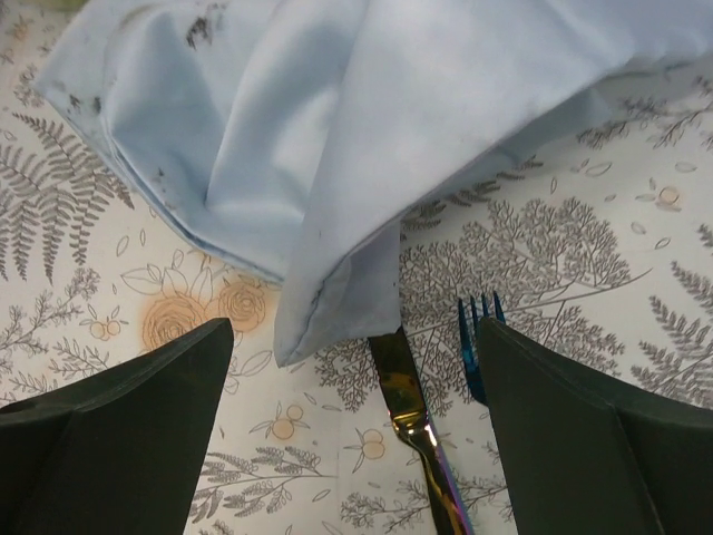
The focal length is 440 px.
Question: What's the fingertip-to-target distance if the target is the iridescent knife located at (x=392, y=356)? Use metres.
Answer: roughly 0.071 m

